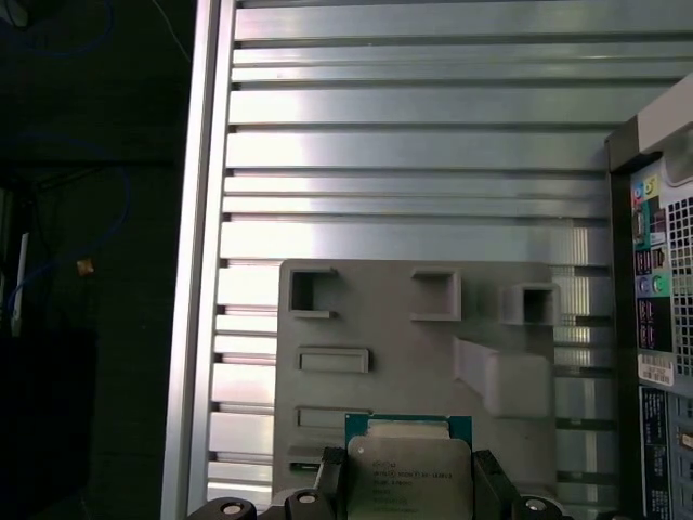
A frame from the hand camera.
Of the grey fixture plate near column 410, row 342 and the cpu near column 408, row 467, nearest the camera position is the cpu.
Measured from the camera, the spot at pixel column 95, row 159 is 127.6 cm away.
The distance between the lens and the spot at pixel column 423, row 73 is 36.5 cm.
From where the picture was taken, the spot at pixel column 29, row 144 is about 129.9 cm away.
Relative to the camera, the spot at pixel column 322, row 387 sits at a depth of 33.9 cm.
